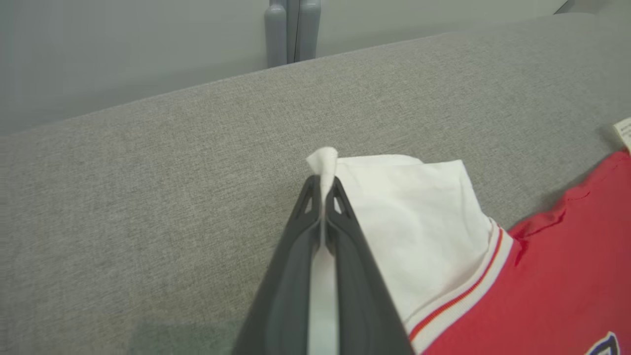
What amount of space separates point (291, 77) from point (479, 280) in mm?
199

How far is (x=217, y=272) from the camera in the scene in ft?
0.42

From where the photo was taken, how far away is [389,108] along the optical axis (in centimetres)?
20.0

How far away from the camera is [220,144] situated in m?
0.17

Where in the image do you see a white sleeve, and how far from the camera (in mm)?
[418,222], 146 mm

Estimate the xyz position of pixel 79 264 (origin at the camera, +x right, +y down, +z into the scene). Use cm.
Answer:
(-12.6, 5.1, 12.2)

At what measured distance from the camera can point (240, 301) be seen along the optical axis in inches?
4.95

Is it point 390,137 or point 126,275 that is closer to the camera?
point 126,275

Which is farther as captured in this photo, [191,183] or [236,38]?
[236,38]

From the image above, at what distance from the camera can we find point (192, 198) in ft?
0.48

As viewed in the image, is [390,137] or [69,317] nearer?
[69,317]

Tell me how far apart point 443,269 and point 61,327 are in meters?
0.21

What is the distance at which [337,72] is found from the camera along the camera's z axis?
0.22 meters

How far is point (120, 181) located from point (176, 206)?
0.132ft

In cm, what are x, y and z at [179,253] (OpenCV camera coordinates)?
(-7.4, 4.6, 13.1)

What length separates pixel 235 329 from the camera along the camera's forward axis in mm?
120

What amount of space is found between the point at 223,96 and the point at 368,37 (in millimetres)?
474

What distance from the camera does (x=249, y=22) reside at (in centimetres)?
41.0

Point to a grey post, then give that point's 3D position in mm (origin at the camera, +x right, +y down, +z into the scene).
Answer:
[293, 29], at (-39, -270, 456)
